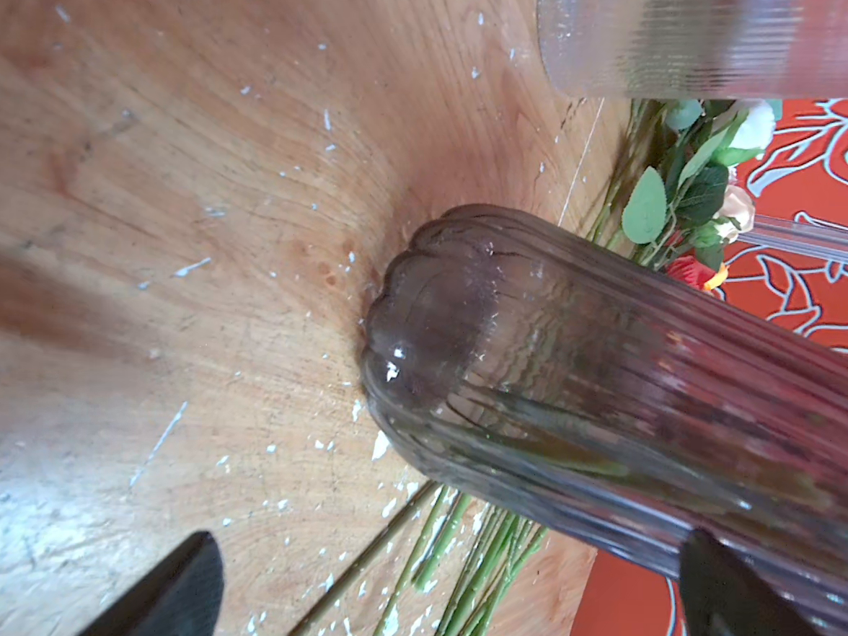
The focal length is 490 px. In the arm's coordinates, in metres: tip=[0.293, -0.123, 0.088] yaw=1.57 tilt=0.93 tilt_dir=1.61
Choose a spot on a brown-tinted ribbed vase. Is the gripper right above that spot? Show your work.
Brown-tinted ribbed vase: pixel (572, 386)
Going straight down, the gripper lands at: (220, 399)
Offset right in the picture ≈ 0.064 m
Offset up in the picture ≈ -0.001 m
Picture right, in the arm's axes = (cos(yaw), sin(yaw)) = (cos(1.57), sin(1.57)) = (0.001, 1.000)
Picture up, in the arm's axes = (-sin(yaw), cos(yaw)) = (-1.000, 0.001)
Move = offset right * picture right + offset up * picture up = 0.064 * (0.001, 1.000) + (-0.001) * (-1.000, 0.001) = (0.001, 0.064) m
Target = tip + move = (0.293, -0.123) + (0.001, 0.064) = (0.294, -0.059) m
Length of the move = sqrt(0.001^2 + 0.064^2) = 0.064 m
Lined up (within 0.02 m)? 0.064 >= 0.02, so no
